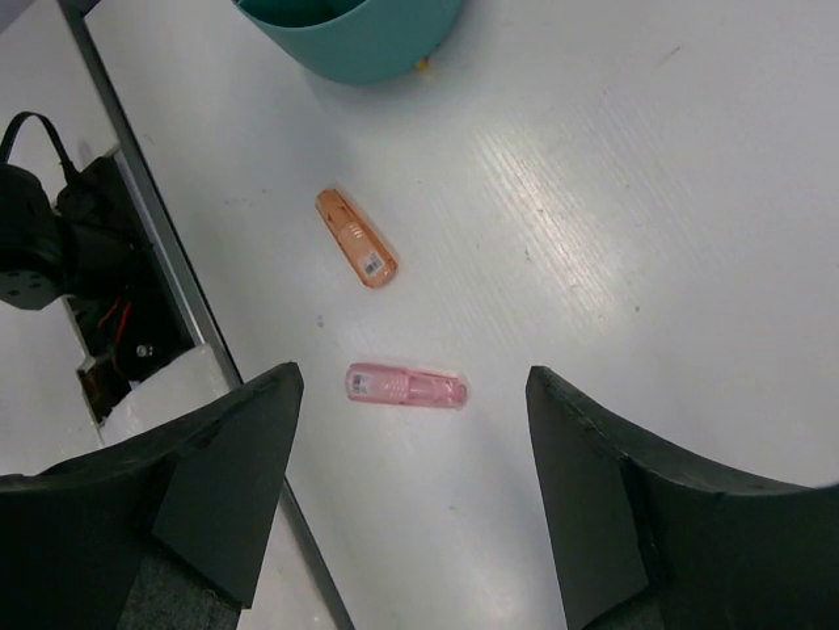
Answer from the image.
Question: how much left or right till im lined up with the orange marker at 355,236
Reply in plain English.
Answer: The TCP must translate sideways to align with the orange marker at 355,236, by 2.0 in to the left.

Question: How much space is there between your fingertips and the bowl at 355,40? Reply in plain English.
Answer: The Euclidean distance from the gripper fingertips to the bowl is 9.8 in.

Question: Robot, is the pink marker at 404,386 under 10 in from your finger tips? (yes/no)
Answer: yes

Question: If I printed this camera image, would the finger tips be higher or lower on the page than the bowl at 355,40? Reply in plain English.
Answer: The finger tips are lower in the camera image.

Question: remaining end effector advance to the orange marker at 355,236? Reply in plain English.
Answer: Along the tool axis, the orange marker at 355,236 sits beyond the tool tip by 7.8 in.

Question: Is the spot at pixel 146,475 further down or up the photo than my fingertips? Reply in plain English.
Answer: The spot at pixel 146,475 is further down in the photo.

